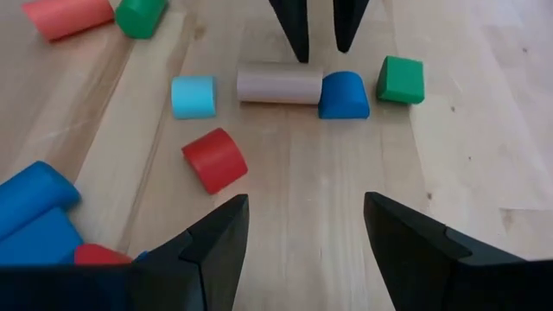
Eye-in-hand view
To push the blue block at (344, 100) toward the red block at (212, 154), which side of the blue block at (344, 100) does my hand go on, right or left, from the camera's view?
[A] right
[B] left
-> [A] right
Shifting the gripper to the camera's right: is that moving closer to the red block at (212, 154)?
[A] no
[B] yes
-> [A] no
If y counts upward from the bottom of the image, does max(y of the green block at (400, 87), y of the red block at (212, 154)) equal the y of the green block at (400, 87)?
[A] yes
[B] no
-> [A] yes
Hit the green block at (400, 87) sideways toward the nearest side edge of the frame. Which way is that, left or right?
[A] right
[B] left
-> [A] right
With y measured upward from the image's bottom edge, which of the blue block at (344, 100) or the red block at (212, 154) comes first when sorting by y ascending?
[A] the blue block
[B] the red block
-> [B] the red block
